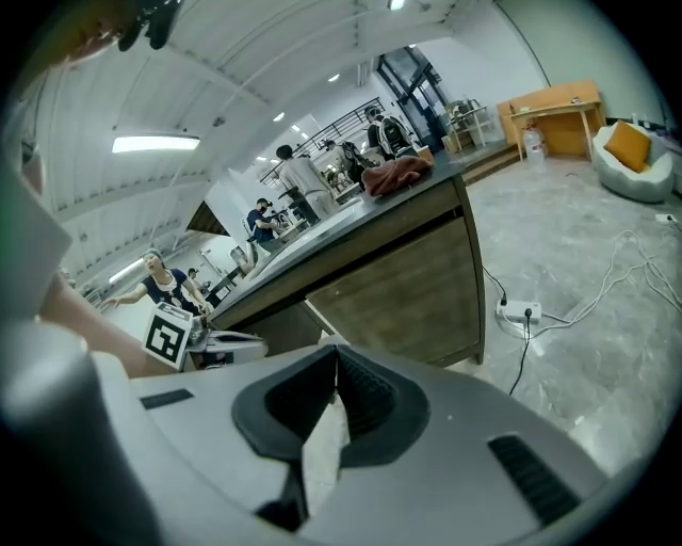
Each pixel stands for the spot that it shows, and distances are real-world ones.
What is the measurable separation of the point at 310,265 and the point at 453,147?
472.3cm

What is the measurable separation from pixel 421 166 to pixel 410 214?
0.106 m

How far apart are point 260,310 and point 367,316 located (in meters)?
0.287

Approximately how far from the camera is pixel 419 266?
0.307m

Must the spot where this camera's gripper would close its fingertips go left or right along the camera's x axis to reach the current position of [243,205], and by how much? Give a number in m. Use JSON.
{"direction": "left", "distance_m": 2.028}

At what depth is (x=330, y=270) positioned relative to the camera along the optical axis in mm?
326

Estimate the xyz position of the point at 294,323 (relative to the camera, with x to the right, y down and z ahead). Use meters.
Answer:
(-0.246, 0.295, 0.824)

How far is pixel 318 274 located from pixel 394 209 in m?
0.194

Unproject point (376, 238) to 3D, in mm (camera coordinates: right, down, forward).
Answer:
(66, -55, 286)

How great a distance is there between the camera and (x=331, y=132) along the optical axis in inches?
195.69

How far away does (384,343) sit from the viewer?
0.436 m

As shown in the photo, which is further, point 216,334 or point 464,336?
point 464,336

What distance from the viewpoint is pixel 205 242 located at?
4.066 m

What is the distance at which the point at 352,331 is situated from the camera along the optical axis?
415 millimetres

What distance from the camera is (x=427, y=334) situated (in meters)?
0.408

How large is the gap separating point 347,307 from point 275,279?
0.180 metres

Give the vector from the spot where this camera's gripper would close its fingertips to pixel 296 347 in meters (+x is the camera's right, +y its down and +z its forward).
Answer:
(-0.213, 0.343, 0.647)

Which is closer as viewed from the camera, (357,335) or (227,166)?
(357,335)

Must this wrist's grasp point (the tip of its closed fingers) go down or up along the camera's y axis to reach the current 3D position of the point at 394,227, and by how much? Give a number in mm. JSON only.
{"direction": "up", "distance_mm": 126}

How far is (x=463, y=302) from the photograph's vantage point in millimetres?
345

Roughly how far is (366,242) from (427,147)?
2714 mm

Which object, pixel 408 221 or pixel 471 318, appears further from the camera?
pixel 471 318

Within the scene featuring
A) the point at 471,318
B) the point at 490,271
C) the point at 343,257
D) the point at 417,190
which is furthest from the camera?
the point at 490,271

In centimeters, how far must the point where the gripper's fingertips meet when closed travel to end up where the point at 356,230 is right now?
21.6

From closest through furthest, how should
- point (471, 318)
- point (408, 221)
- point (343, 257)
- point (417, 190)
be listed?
point (417, 190) < point (408, 221) < point (343, 257) < point (471, 318)

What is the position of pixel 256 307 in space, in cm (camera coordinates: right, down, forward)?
(-22.6, 10.5, 39.9)

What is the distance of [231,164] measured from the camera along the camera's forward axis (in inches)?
112.66
